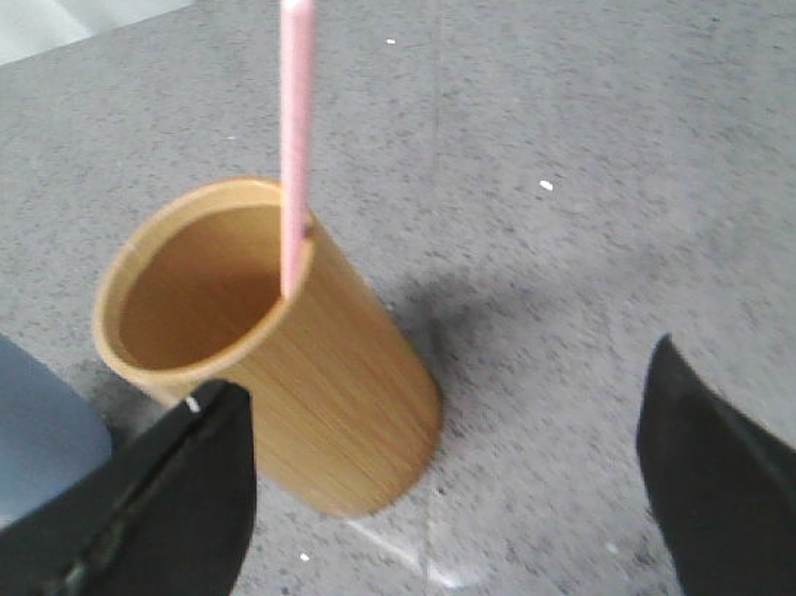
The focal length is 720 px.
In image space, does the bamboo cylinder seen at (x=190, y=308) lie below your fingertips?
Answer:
No.
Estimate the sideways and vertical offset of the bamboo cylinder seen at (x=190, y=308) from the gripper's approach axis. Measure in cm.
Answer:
Left 9.6 centimeters / down 5.6 centimeters.
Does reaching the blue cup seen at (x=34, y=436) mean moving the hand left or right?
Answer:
Left.
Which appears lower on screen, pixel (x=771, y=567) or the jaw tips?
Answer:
Pixel (x=771, y=567).
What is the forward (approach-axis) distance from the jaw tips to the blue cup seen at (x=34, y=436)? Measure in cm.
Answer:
16.8 centimeters.
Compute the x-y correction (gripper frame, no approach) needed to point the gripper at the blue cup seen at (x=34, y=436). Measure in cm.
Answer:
Left 17.7 centimeters / down 12.7 centimeters.
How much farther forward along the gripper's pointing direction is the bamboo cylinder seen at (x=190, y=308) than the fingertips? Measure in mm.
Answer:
152 millimeters.
